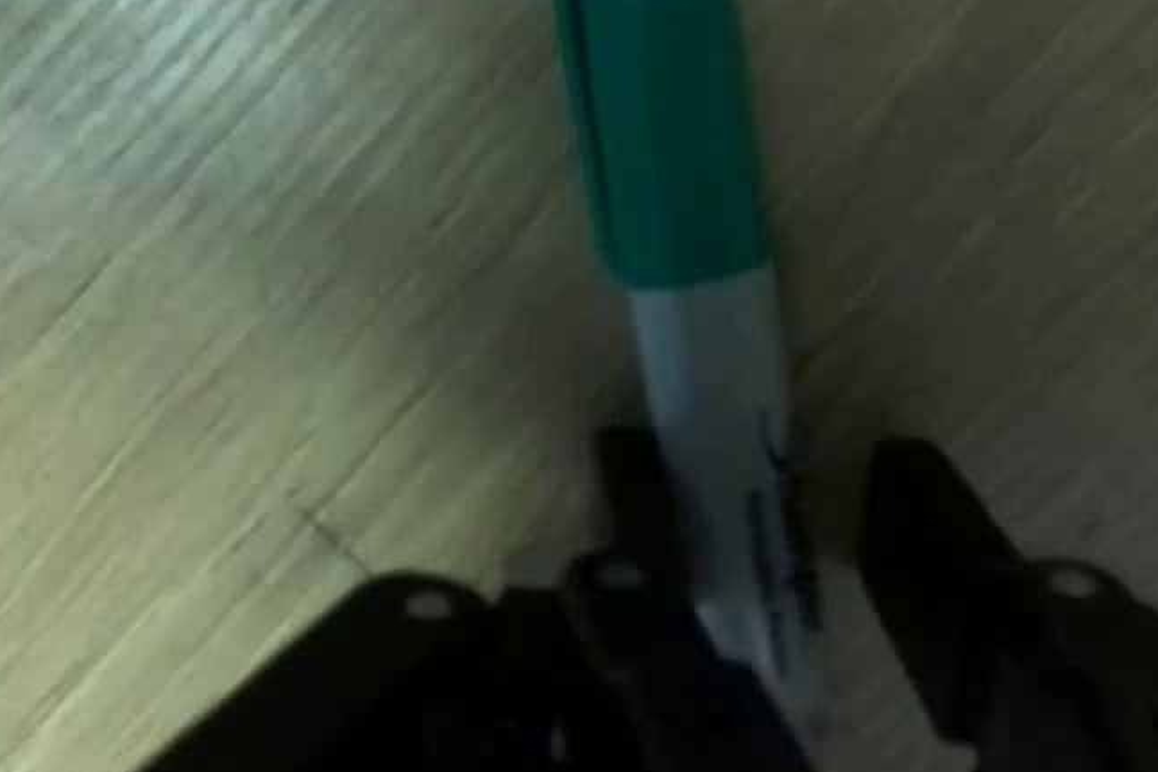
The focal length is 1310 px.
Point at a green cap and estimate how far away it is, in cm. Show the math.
Position in the image: (648, 27)
Endpoints: (565, 70), (739, 38)
Size in the image = √((739 - 565)² + (70 - 38)²) = 177 px
Physical size ≈ 2.1 cm
Distance = focal length · physical size / size in the image = 1310 · 2.1 / 177 = 15.5 cm
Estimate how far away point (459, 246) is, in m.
0.170
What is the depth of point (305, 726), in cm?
10.3
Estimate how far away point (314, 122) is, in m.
0.167
